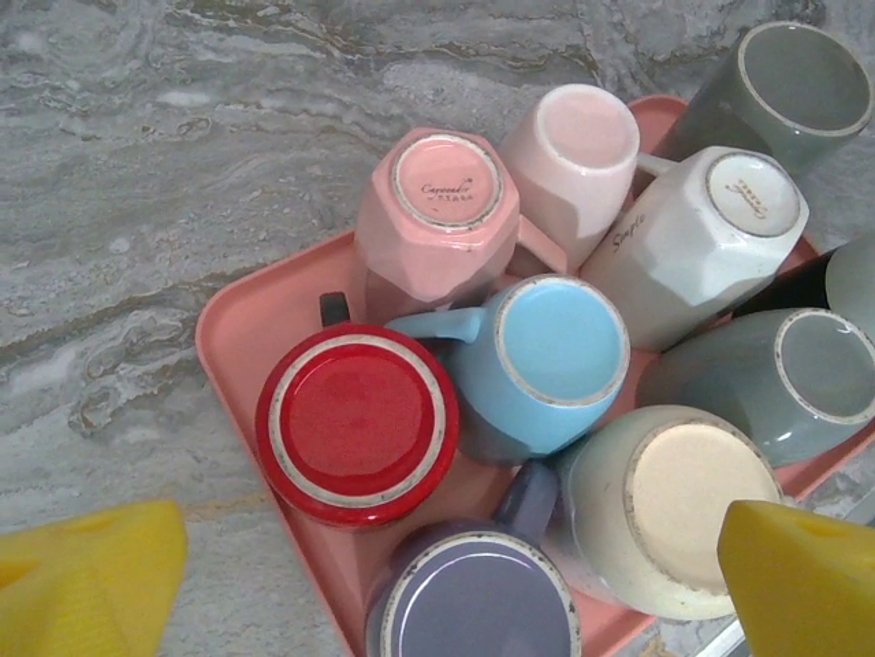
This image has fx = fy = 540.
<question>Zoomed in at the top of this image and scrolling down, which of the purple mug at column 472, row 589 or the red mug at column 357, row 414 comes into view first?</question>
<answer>the red mug</answer>
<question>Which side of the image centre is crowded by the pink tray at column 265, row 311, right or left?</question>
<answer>left</answer>
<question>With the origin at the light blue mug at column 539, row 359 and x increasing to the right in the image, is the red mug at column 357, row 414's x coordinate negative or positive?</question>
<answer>negative</answer>
